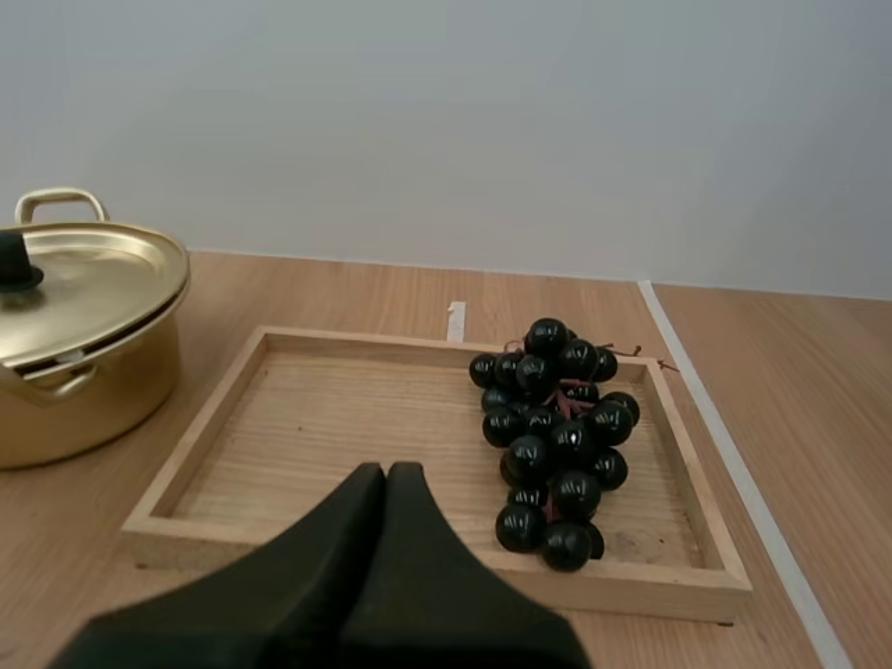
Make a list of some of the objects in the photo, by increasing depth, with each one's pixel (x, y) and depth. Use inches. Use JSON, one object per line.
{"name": "gold metal pot", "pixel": [89, 336], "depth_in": 9.7}
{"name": "black grape bunch", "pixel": [544, 403], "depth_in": 11.1}
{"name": "wooden tray", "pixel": [294, 411], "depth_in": 12.2}

